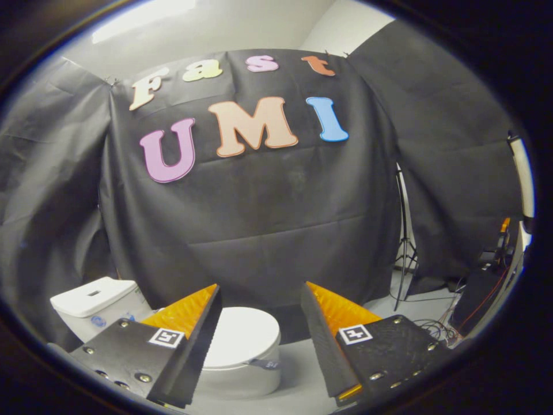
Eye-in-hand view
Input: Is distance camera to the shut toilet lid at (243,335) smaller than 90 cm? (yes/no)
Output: Yes.
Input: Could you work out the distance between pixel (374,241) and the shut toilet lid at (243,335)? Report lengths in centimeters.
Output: 80.8 cm.
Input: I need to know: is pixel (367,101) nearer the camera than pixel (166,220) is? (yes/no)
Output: No.
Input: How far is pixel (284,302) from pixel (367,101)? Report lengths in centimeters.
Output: 142.2 cm.
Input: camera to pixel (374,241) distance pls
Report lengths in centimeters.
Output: 89.6 cm.
